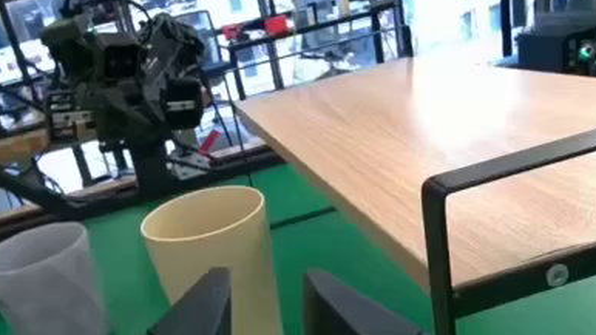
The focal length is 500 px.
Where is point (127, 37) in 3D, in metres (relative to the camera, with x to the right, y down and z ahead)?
(-0.195, -0.148, 0.565)

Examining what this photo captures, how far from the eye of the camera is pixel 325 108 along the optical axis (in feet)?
1.36

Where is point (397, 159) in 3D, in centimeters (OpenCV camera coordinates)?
(5.1, -0.4, 27.1)

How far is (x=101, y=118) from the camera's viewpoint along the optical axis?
0.55 meters

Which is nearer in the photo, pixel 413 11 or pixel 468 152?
pixel 468 152

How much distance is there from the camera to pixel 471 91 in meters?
0.37

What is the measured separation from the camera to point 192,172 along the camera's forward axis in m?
0.75

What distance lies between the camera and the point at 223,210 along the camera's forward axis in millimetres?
325

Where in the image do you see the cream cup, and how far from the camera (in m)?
(255, 314), 0.289 m

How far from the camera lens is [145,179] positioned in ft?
2.35

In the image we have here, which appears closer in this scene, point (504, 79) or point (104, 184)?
point (504, 79)

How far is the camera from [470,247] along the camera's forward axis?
0.18 meters

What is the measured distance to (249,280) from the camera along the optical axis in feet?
0.92

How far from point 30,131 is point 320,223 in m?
1.42

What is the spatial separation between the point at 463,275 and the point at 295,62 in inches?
137.93

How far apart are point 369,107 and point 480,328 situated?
176 millimetres

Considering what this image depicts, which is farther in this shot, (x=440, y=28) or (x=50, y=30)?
(x=440, y=28)

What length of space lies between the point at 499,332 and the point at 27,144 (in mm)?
1608
